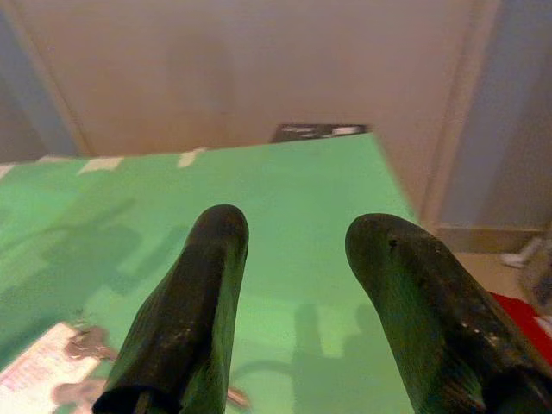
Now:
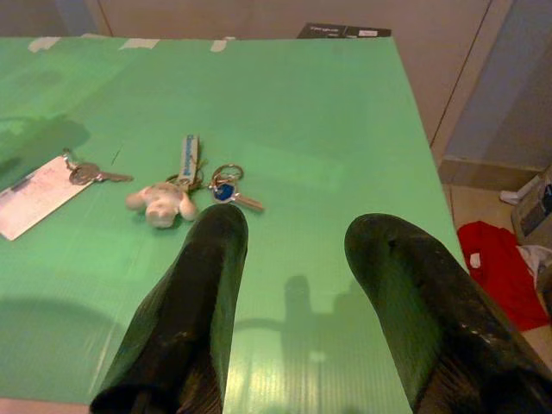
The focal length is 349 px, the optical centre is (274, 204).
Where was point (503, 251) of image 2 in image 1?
[523, 325]
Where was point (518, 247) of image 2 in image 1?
[537, 319]
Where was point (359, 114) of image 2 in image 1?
hidden
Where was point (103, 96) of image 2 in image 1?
[54, 237]
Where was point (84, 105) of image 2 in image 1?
[30, 253]
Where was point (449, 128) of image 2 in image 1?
[438, 198]
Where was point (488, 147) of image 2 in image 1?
[480, 211]
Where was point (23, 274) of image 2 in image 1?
out of view
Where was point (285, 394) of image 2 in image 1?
out of view
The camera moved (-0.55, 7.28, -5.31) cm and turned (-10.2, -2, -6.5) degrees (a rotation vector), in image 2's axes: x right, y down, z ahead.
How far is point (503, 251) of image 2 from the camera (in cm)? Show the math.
In image 1: (523, 325)
Lens distortion: small
With the camera's turn undone = (523, 325) rotated by (10.2, 2, 6.5) degrees = (517, 288)
Parallax in y = 288 - 251 = 37 px
Pixels from centre = 288 - 204 = 84 px
Depth = (focal length * move down - pixels from centre * move ahead) / parallax = (349 * 7.28 - 84 * (-5.31)) / 37 = (2540.72 - (-446.04)) / 37 = 2986.76 / 37 = 80.7 cm
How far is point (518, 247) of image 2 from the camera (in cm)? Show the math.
In image 1: (537, 319)
Lens distortion: small
With the camera's turn undone = (537, 319) rotated by (10.2, 2, 6.5) degrees = (532, 284)
Parallax in y = 284 - 247 = 37 px
Pixels from centre = 284 - 204 = 80 px
Depth = (focal length * move down - pixels from centre * move ahead) / parallax = (349 * 7.28 - 80 * (-5.31)) / 37 = (2540.72 - (-424.8)) / 37 = 2965.52 / 37 = 80.1 cm
